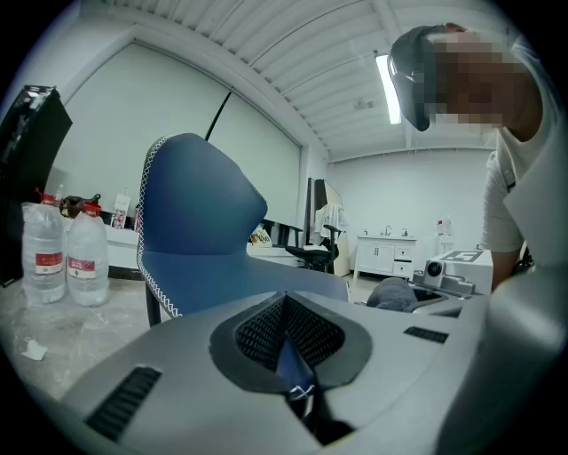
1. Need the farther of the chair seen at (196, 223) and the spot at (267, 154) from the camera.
The spot at (267, 154)
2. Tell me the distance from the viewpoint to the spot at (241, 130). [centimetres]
166.1 cm
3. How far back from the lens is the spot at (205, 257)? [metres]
0.351 m
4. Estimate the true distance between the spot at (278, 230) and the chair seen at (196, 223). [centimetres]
202.5 cm
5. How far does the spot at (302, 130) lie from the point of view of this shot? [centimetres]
238.1 cm
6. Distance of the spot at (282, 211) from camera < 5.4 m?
Yes
